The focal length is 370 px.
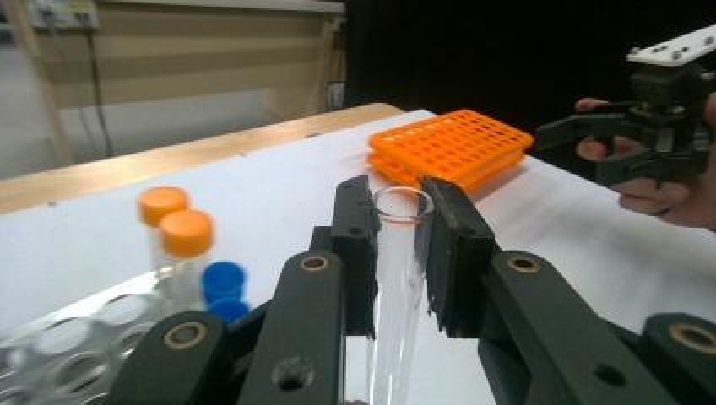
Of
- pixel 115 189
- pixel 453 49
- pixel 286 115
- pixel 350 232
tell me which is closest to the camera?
pixel 350 232

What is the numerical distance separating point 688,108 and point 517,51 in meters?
0.884

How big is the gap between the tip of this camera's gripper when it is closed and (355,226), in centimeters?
2.8

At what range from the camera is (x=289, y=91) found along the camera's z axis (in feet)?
6.860

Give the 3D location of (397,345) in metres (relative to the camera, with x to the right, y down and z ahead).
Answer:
(0.011, 0.039, 0.100)

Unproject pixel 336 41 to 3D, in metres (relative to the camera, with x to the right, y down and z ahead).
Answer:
(-0.103, -0.802, 1.816)

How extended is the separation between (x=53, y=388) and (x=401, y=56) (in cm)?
149.4

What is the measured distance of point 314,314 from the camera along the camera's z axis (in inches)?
2.41

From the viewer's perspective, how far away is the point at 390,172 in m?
0.448

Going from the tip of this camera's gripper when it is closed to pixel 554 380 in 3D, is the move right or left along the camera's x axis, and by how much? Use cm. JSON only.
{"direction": "right", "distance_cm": 1.7}

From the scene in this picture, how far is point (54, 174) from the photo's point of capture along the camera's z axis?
1.338 feet

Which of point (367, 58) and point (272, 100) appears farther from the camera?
point (272, 100)

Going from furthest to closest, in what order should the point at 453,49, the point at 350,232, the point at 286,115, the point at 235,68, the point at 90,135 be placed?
the point at 286,115, the point at 235,68, the point at 90,135, the point at 453,49, the point at 350,232

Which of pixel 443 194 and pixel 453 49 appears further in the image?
pixel 453 49

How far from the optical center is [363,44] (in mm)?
1459

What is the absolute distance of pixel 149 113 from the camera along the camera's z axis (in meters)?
2.031

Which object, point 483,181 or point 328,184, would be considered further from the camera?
point 483,181

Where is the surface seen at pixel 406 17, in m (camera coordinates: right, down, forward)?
(0.182, -0.695, 1.371)

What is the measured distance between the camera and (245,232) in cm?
34.8

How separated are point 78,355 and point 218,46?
1.596m

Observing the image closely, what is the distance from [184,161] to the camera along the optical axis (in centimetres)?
47.0

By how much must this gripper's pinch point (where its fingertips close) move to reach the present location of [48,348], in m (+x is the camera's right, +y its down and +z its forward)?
(-0.142, 0.060, 0.043)

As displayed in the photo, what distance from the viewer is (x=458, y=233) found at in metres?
0.080

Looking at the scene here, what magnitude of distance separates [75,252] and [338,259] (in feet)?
1.032

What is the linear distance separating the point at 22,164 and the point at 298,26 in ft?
4.338

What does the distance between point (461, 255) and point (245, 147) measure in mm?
488

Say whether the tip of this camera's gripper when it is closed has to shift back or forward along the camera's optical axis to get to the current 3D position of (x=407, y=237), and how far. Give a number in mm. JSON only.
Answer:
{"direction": "back", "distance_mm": 22}
